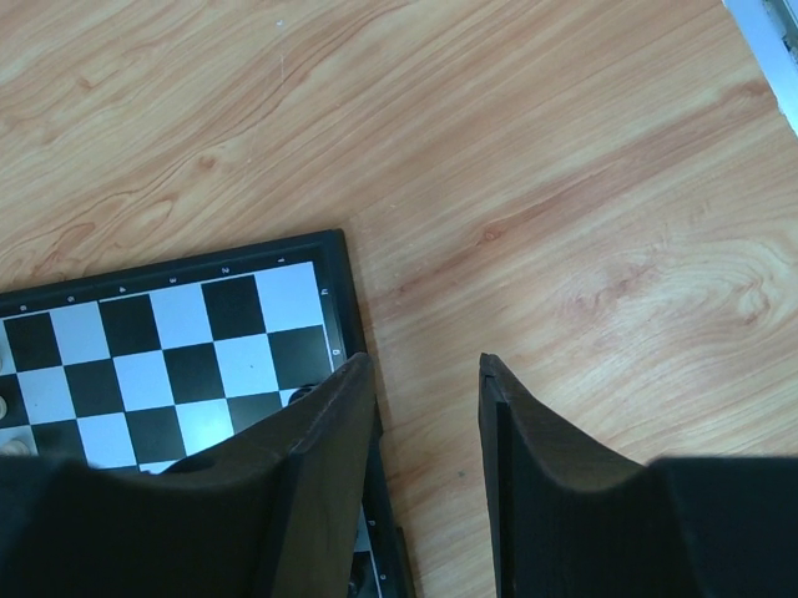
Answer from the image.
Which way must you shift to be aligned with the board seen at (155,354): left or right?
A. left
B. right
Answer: A
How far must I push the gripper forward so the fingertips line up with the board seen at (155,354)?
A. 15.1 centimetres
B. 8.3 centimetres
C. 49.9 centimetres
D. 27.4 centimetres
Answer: B
